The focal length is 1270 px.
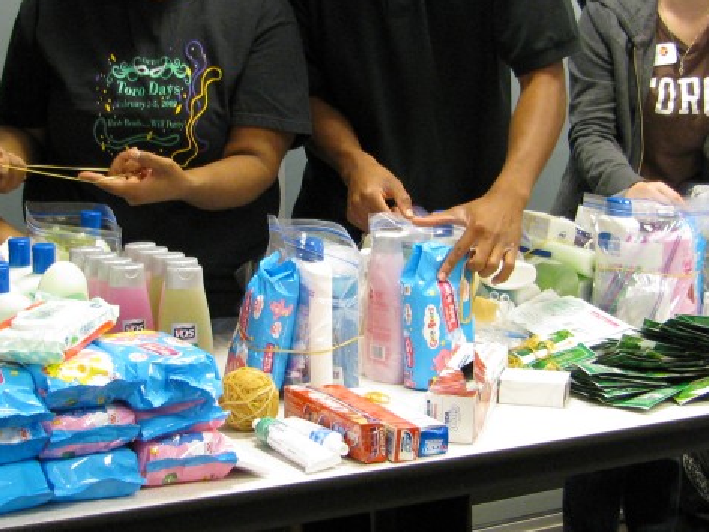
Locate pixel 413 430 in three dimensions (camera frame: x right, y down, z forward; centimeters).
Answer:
(8, 23, 177)

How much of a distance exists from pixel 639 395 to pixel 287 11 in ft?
3.36

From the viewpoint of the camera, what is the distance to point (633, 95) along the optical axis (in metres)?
2.82

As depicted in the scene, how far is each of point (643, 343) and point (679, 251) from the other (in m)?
0.25

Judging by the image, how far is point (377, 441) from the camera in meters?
1.75

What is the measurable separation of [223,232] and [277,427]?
0.73 metres

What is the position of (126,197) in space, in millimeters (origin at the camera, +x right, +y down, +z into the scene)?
(-400, -120, 2209)

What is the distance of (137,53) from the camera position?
2345mm

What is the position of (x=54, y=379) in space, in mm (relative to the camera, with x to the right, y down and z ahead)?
(-369, 139, 1547)

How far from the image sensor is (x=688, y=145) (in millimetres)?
2868

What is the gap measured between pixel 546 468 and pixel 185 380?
0.59 meters

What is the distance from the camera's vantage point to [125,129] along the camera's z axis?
2.34 m

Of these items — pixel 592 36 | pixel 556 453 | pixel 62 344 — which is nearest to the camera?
pixel 62 344

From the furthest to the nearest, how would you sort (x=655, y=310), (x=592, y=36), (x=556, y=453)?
(x=592, y=36) > (x=655, y=310) > (x=556, y=453)

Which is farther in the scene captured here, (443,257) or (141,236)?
(141,236)

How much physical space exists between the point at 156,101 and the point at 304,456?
2.92ft

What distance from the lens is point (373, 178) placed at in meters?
2.43

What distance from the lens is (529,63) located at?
8.47 feet

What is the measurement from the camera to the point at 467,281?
7.05ft

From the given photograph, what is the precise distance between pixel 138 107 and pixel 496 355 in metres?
0.81

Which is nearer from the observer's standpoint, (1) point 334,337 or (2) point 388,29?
(1) point 334,337

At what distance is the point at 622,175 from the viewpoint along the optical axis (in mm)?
2700

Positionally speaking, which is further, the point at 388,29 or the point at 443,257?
the point at 388,29
